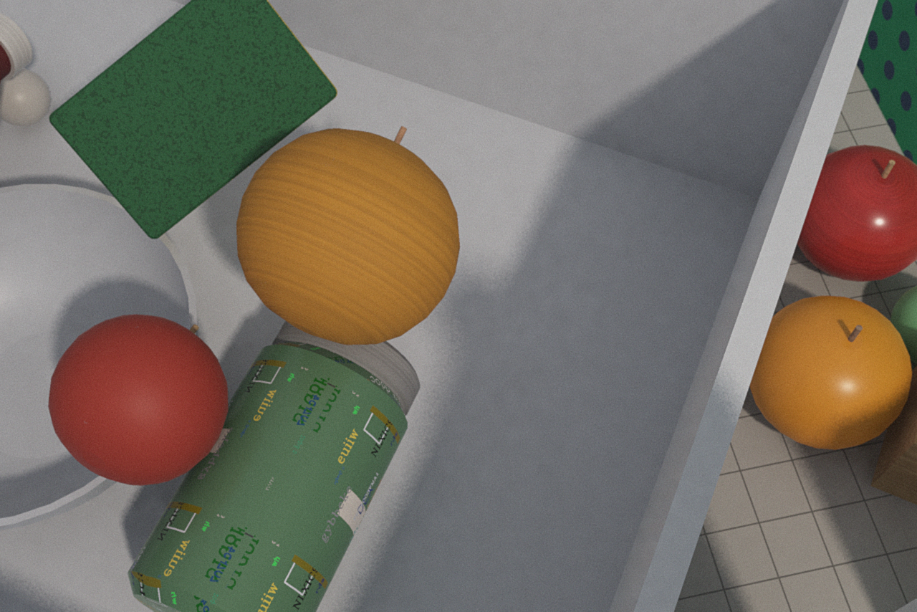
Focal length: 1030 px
depth of the jar at [281, 481] (cm)	37.6
the sponge at [193, 107] observed depth (cm)	41.8
the point at [343, 401] depth (from camera) (cm)	39.4
the point at [544, 230] behind the point at [28, 555] (depth) (cm)	7.8
